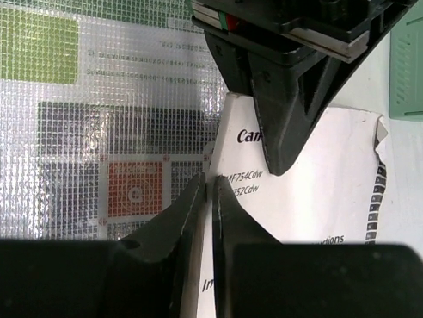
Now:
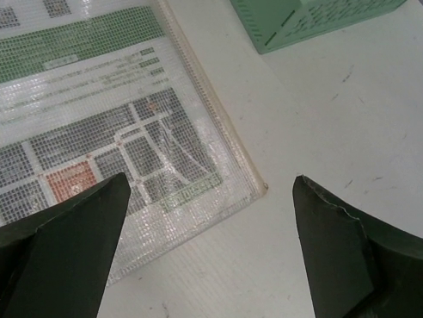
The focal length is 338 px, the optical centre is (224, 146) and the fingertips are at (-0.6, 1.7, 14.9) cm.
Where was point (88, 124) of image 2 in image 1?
[183, 118]
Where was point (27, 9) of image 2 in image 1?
out of view
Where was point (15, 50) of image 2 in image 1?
out of view
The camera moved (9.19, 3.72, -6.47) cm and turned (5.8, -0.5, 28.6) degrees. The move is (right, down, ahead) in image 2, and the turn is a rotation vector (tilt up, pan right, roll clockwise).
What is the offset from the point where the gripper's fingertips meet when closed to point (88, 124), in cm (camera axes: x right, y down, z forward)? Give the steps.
Same point in image 1: (183, 118)
Lens distortion: small
Corrected for the turn = (183, 118) rotated by (-5.8, 0.5, -28.6) degrees = (186, 173)
Shift in x = 186 - 88 = 98 px
Pixels from centre = 186 - 224 = -38 px
Depth = (focal length × move right - pixels from centre × move ahead) / shift = (338 × 9.19 - (-38) × (-6.47)) / 98 = (3106.22 - 245.86) / 98 = 2860.36 / 98 = 29.2 cm
Right of the camera ≈ -11.9 cm
Down from the camera ≈ -1.9 cm
From the fingertips = (right, down, depth) - fingertips = (-11.9, -1.9, 29.2) - (-0.6, 1.7, 14.9) = (-11.3, -3.6, 14.3) cm
Would closing now pinch that exact spot? no
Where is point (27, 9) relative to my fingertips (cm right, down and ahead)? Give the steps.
Same point in image 1: out of view, so can't triangulate
Estimated depth ≈ 29.6 cm
Right of the camera ≈ -17.6 cm
Down from the camera ≈ -12.1 cm
From the fingertips = (right, down, depth) - fingertips = (-17.6, -12.1, 29.6) - (-0.6, 1.7, 14.9) = (-17.0, -13.8, 14.7) cm
Would closing now pinch that exact spot? no
